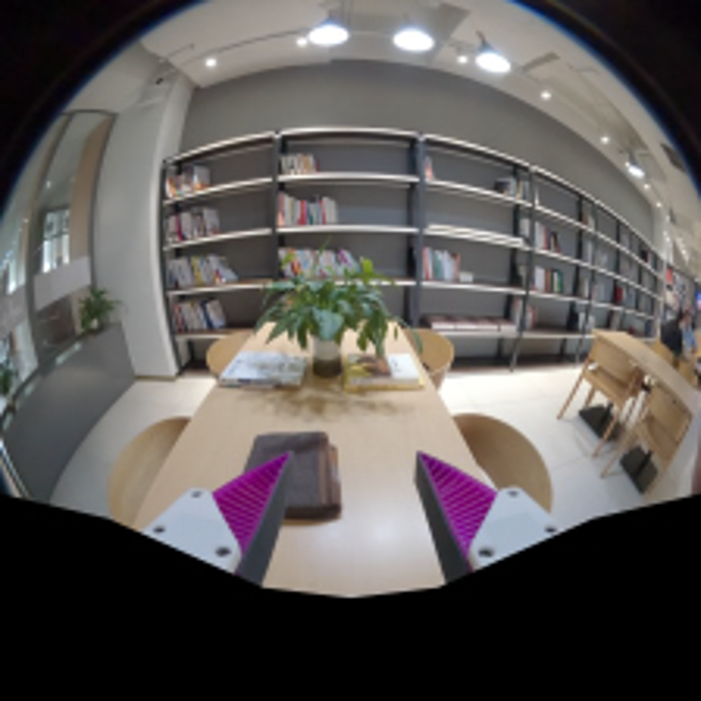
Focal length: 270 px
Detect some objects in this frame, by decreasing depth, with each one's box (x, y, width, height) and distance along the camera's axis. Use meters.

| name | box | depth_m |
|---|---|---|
| black metal bookshelf | [160, 128, 503, 241] | 1.890 |
| wooden chair | [404, 329, 50, 59] | 1.173 |
| wooden chair | [207, 329, 46, 47] | 1.163 |
| book | [219, 350, 88, 38] | 0.818 |
| book | [344, 354, 78, 37] | 0.797 |
| green potted plant | [257, 247, 153, 132] | 0.641 |
| wooden chair | [454, 413, 100, 97] | 0.592 |
| dark brown folded cloth | [244, 432, 97, 87] | 0.415 |

